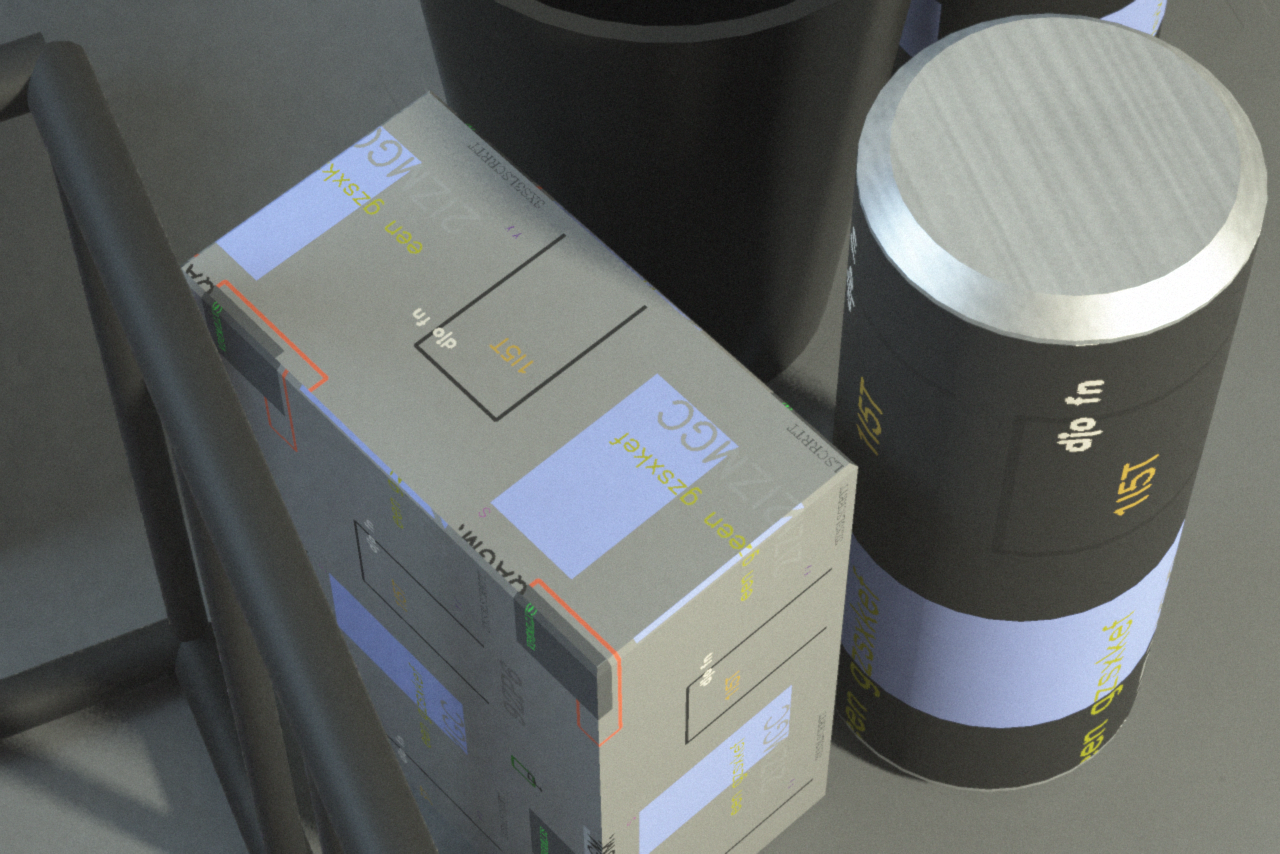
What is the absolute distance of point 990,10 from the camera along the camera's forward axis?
21.59 inches

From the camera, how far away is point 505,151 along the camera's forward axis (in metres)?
0.495

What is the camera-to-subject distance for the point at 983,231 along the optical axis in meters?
0.408

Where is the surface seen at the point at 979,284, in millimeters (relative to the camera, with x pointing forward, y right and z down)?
(405, 42, -18)

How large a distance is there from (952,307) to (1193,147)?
1.53 inches

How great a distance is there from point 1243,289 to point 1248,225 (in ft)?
0.039

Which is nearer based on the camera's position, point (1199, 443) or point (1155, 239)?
point (1155, 239)

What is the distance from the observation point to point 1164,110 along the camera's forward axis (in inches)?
16.49

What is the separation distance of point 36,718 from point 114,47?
5.64 inches

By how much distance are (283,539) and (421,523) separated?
2.86 inches

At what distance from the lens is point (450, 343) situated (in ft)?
1.447

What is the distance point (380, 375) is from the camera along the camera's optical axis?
438 millimetres

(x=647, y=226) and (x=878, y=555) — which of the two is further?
(x=647, y=226)

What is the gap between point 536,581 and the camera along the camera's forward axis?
1.381 feet

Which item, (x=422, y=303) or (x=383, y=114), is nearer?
(x=422, y=303)

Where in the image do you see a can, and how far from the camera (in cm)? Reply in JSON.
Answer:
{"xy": [1030, 383], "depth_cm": 41.3}

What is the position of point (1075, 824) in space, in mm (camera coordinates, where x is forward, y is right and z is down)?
(511, 69, 63)

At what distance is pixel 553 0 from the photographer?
0.545m
